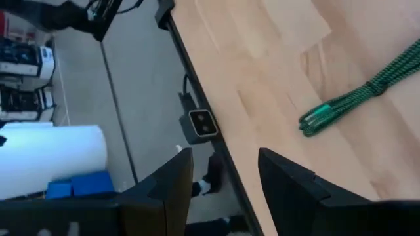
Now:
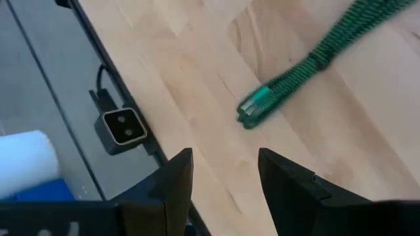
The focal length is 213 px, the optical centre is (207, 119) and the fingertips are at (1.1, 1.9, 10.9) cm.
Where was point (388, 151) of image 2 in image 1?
out of view
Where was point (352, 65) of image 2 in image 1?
[405, 95]
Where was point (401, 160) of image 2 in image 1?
out of view
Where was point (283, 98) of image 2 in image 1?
[341, 115]
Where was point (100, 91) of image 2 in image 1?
[186, 94]
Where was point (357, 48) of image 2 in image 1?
[410, 82]
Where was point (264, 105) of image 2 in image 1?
[321, 118]
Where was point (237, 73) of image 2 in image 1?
[303, 92]
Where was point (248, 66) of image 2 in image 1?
[312, 87]
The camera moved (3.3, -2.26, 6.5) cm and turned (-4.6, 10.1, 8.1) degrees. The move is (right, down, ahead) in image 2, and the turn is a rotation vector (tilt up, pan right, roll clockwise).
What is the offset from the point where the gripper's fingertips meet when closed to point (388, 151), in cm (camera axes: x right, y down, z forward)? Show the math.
In image 1: out of view, so can't triangulate
Estimated depth ≈ 15.0 cm
Right of the camera ≈ 12.9 cm
Down from the camera ≈ 2.3 cm
Offset = (right, down, depth) − fingertips = (12.9, 2.3, 15.0) − (1.1, 1.9, 10.9) = (11.8, 0.4, 4.1) cm
If I closed now, would that point be between the fingertips? no
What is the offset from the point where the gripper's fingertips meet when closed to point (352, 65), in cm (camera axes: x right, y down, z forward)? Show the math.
In image 1: (405, 95)
Lens distortion: small, but the shift is too small to rely on once the turn is undone
Estimated depth ≈ 15.3 cm
Right of the camera = (x − centre x) × depth / focal length = (352 − 207) × 15.3 / 213 = 10.4 cm
Down from the camera = (y − centre y) × depth / focal length = (65 − 119) × 15.3 / 213 = -3.9 cm
Offset = (right, down, depth) − fingertips = (10.4, -3.9, 15.3) − (1.1, 1.9, 10.9) = (9.3, -5.8, 4.4) cm
If I closed now, would that point be between the fingertips? no
